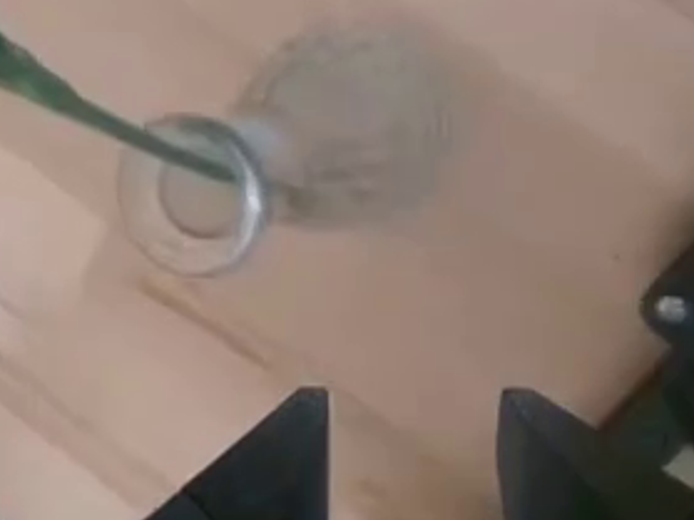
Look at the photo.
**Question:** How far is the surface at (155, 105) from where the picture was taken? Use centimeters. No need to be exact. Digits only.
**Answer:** 32

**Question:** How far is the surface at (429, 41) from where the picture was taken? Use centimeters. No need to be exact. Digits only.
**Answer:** 28

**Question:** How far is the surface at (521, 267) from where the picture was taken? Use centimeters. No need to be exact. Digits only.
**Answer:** 30

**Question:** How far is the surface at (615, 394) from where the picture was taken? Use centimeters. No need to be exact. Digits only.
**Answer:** 30

